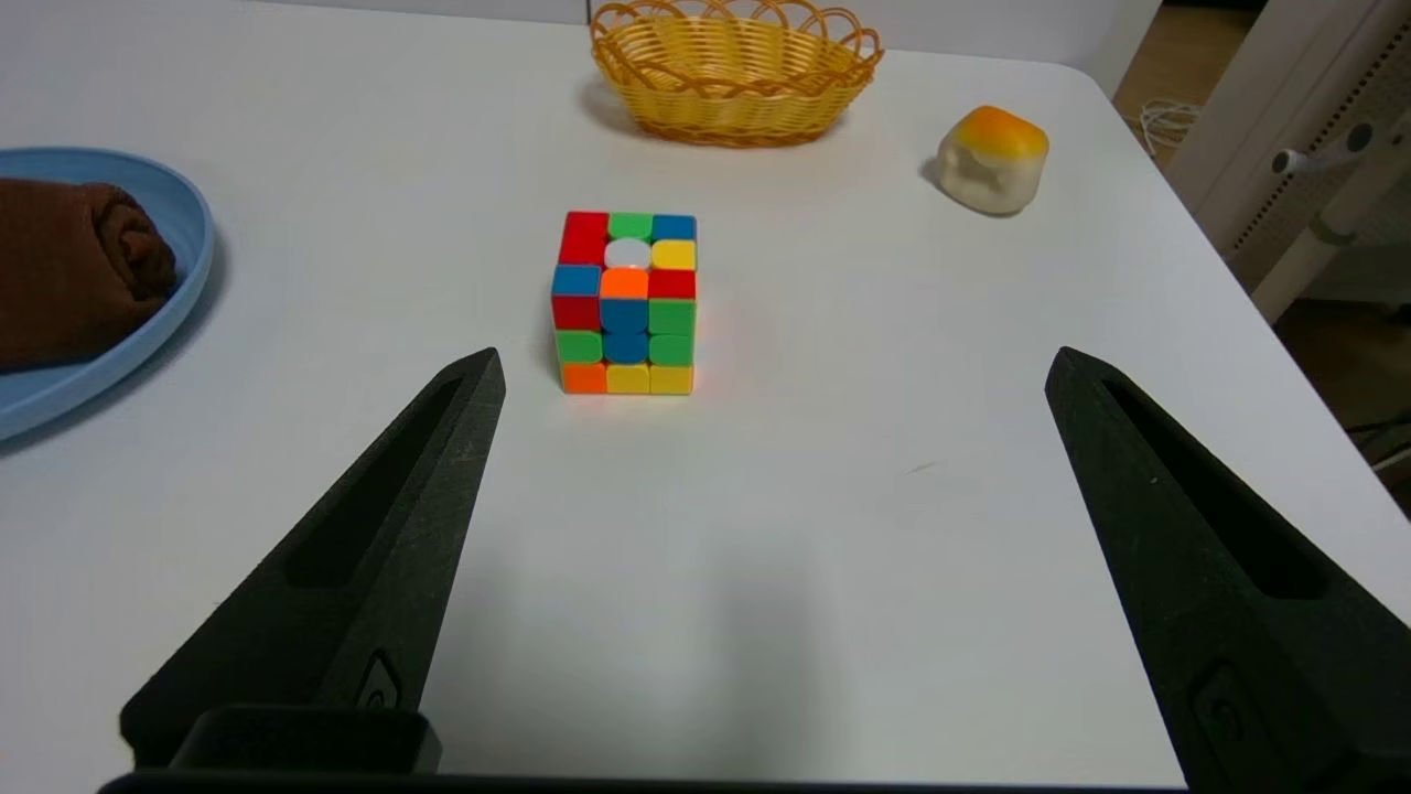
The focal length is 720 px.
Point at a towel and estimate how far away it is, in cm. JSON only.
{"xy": [85, 255], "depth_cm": 27.4}
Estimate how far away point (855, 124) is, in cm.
49.0
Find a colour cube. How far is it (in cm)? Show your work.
Location: (624, 277)
Opposite edges: (622, 392), (625, 212)
Span in pixels = sqrt((625 - 622)^2 + (392 - 212)^2) = 180 px
True span: about 7.7 cm
Distance from the camera = focal length * true span / span in pixels = 720 * 7.7 / 180 = 30.8 cm
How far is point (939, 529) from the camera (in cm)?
28.0
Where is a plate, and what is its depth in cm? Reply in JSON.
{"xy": [41, 393], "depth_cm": 26.1}
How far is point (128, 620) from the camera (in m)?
0.235
